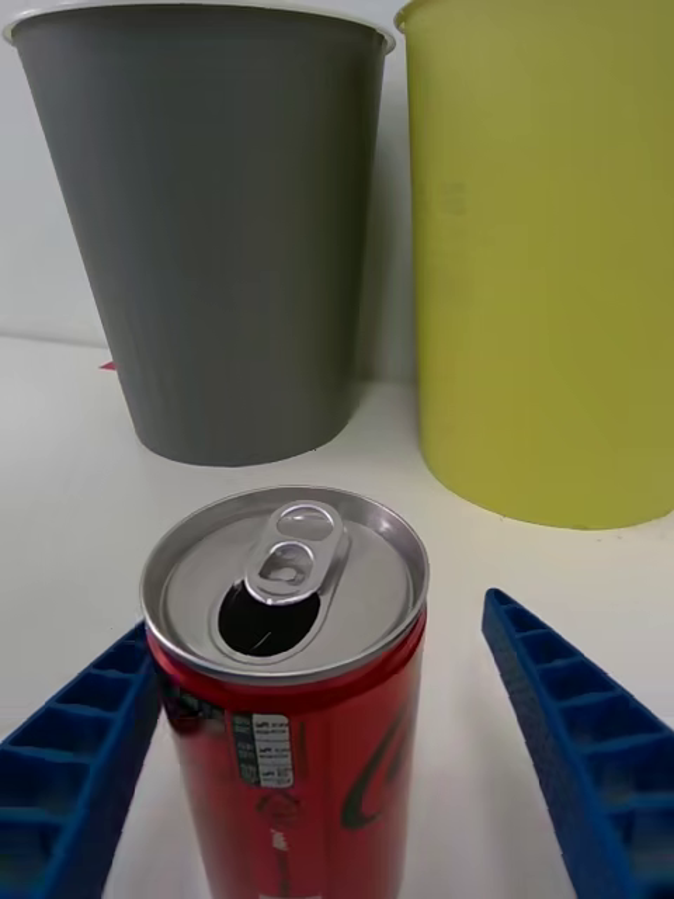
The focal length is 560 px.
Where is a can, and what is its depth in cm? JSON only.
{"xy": [288, 663], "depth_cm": 8.3}
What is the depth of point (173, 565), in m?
0.105
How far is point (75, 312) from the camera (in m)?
0.561
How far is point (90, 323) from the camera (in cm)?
56.1
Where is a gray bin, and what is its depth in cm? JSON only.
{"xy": [216, 204], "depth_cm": 26.4}
